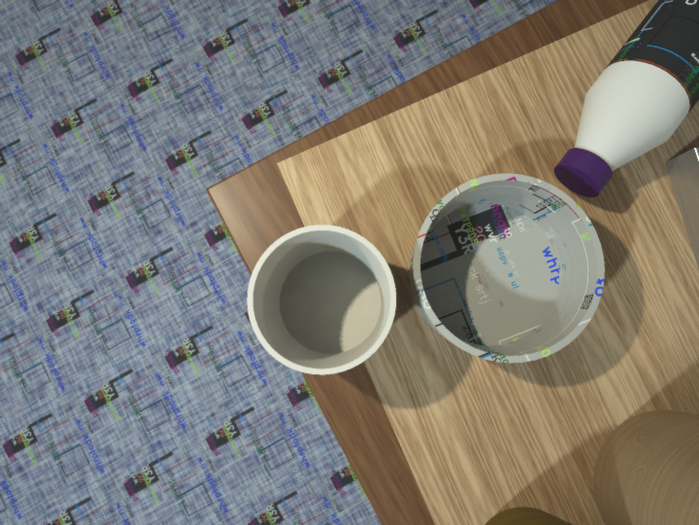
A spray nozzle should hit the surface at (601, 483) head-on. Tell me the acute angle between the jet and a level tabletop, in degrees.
Roughly 5 degrees

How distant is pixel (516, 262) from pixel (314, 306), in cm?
Roughly 13.3 cm

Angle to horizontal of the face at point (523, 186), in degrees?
Roughly 85 degrees

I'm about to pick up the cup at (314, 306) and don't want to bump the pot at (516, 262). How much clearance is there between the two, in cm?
Roughly 1.3 cm

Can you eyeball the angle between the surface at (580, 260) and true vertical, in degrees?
Roughly 3 degrees

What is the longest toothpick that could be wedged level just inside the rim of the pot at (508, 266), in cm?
Roughly 9.6 cm

